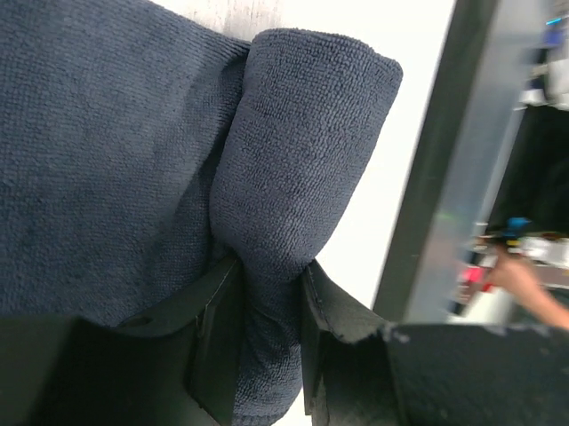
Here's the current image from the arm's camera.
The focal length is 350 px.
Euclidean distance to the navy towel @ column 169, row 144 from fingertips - 6 cm
